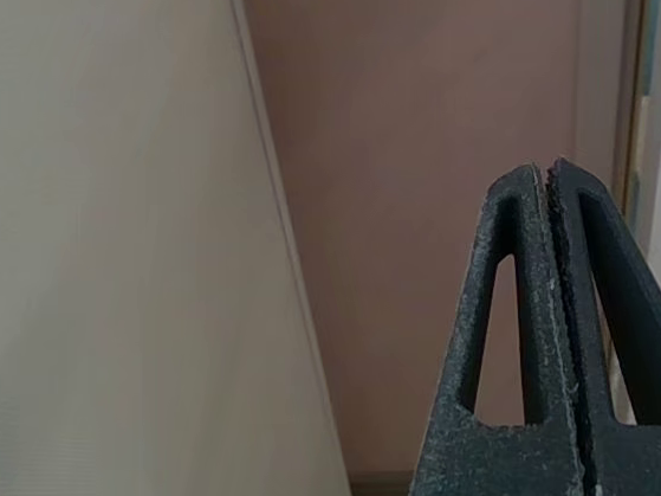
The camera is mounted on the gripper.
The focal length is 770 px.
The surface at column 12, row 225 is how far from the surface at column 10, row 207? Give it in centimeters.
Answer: 0.6 cm.
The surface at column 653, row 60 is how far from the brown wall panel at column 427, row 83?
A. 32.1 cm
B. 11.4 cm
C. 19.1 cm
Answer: C. 19.1 cm
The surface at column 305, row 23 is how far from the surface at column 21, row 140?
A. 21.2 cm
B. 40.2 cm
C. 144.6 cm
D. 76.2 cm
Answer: B. 40.2 cm
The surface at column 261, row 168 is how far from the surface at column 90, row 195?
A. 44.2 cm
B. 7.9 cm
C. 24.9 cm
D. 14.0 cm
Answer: C. 24.9 cm
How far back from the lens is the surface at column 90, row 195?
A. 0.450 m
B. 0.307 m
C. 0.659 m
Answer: B. 0.307 m
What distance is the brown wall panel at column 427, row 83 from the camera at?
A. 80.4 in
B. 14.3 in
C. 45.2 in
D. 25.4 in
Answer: D. 25.4 in
